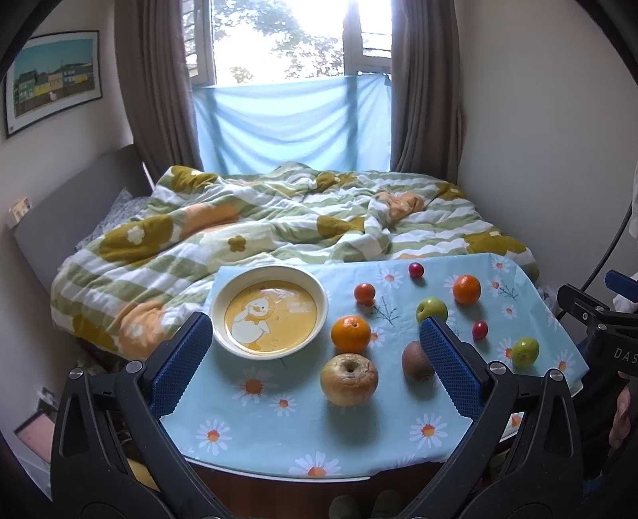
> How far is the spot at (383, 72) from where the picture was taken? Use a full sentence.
The estimated depth of the spot at (383, 72) from the camera is 1276mm.
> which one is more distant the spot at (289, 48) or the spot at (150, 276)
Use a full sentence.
Measured from the camera, the farther of the spot at (289, 48) and the spot at (150, 276) is the spot at (289, 48).
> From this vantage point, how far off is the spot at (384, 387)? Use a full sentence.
The spot at (384, 387) appears at a camera distance of 297mm.
